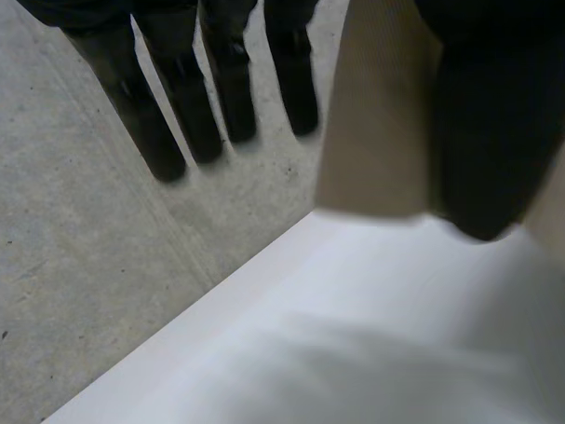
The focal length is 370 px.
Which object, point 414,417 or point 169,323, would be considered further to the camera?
point 169,323

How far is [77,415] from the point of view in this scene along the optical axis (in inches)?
13.53

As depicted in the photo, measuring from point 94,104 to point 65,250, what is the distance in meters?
0.185

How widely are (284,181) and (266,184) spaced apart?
0.034m

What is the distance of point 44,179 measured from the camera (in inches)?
16.79

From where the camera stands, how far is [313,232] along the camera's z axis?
18.28 inches

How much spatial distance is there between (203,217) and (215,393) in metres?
0.312

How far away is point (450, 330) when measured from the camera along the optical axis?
161 mm

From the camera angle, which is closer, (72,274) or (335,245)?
(335,245)

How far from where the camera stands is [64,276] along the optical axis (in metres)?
0.422

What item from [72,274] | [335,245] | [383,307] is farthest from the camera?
[72,274]

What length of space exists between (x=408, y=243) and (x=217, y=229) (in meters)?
0.315

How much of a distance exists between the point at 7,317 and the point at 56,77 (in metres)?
0.283

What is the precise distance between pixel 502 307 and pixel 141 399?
10.63 inches

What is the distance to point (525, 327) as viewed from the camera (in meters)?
0.142

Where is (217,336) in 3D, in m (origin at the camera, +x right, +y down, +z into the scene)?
(-0.057, 0.110, 0.321)

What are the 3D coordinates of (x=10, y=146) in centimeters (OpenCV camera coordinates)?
(-30.7, -7.4, 41.5)

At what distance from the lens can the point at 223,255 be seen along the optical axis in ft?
1.711

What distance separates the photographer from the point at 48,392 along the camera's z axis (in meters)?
0.399

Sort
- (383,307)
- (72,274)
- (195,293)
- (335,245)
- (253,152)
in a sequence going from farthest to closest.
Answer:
(253,152)
(195,293)
(72,274)
(335,245)
(383,307)

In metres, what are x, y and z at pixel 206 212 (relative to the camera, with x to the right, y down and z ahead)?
(-0.107, 0.001, 0.518)

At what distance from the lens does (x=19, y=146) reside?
41.9 cm

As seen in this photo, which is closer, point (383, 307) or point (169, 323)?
point (383, 307)
